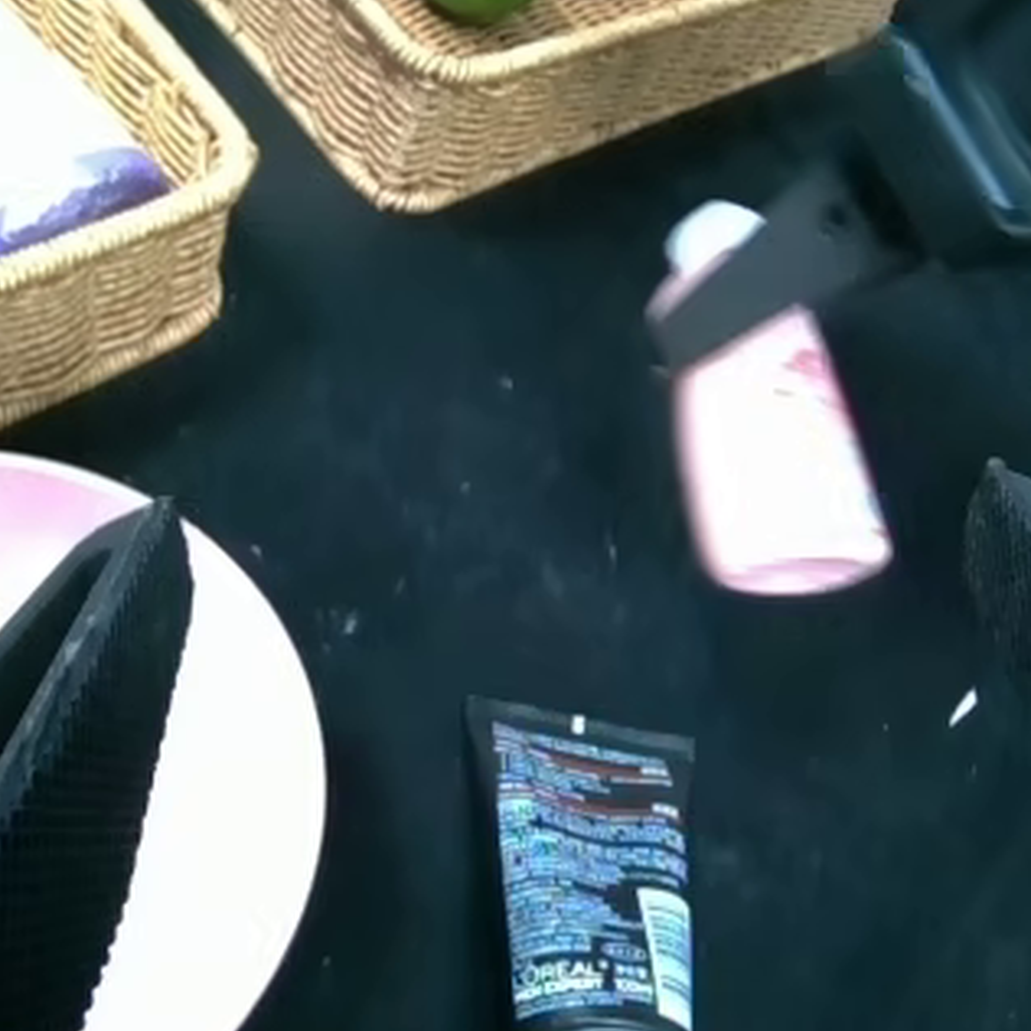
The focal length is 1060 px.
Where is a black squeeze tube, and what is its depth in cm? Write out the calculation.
Position in the image: (588, 781)
Opposite edges: (507, 911), (686, 911)
Size in pixels = 686 - 507 = 179 px
True size ≈ 5.0 cm
Depth = focal length · true size / size in pixels = 1060 · 5.0 / 179 = 29.6 cm
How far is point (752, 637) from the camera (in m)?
0.369
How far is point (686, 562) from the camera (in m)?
0.375
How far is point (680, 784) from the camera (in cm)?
32.4
